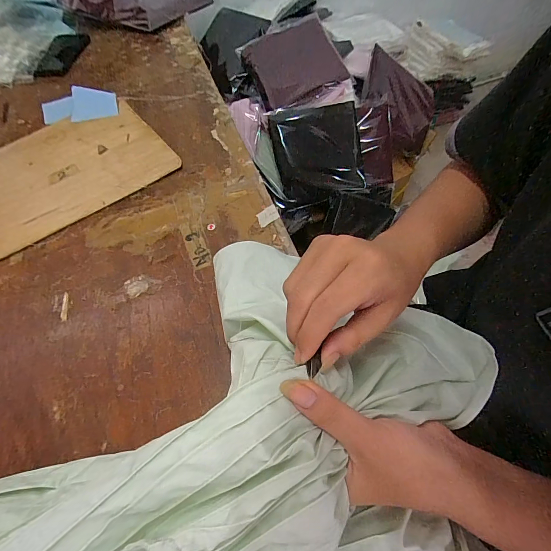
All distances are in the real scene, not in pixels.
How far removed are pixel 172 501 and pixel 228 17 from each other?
1349mm

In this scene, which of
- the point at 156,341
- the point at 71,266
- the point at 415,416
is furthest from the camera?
the point at 71,266

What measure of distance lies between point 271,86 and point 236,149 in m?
0.610

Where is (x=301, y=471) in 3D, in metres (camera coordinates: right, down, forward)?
(0.014, 0.107, 0.158)

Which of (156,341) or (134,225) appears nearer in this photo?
(156,341)

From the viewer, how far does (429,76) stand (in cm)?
142.0

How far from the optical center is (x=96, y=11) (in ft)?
2.515

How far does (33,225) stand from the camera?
1.426 ft

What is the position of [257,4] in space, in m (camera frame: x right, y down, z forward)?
(-0.063, -0.963, 1.221)

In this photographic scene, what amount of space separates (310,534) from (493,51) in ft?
6.524

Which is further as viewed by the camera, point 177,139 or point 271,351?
point 177,139

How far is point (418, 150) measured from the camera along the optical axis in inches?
44.54

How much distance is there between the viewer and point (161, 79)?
62.9cm

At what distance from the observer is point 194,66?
640 millimetres

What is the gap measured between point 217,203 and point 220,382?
24.4 centimetres

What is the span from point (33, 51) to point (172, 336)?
0.732 m

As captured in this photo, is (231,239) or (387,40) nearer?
(231,239)

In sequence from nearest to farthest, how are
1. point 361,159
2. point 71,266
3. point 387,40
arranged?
point 71,266
point 361,159
point 387,40

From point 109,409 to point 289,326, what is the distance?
8.21 inches

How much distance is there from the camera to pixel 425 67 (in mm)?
1372

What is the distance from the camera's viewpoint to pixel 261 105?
1.048 m

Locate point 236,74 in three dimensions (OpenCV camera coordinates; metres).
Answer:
(-0.124, -0.640, 1.074)

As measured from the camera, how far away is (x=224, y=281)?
1.033 ft
